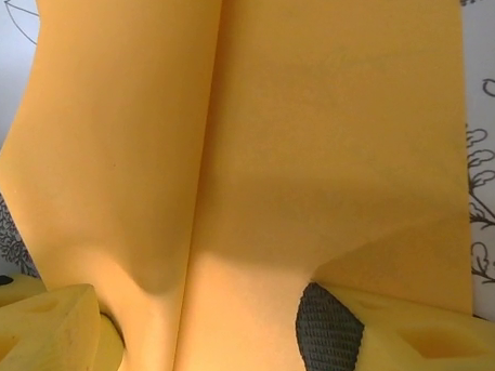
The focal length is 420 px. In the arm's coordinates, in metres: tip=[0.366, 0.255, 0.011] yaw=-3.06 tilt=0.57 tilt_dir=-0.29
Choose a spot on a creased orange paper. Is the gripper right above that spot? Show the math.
Creased orange paper: pixel (330, 170)
Spot straight below the gripper: (230, 280)
Offset right in the image ≈ 0.023 m
Offset up in the image ≈ 0.031 m
Image right, in the arm's axes = (cos(yaw), sin(yaw)) = (cos(-3.06), sin(-3.06)) = (-0.997, -0.082)
Image up, in the arm's axes = (-sin(yaw), cos(yaw)) = (0.082, -0.997)
Move = offset right × image right + offset up × image up = 0.023 × (-0.997, -0.082) + 0.031 × (0.082, -0.997) = (-0.020, -0.033) m
Target = tip + move = (0.366, 0.255) + (-0.020, -0.033) = (0.346, 0.222) m
Length of the move = √((-0.020)² + (-0.033)²) = 0.039 m
Lined up (within 0.02 m)? 0.039 ≥ 0.02, so no
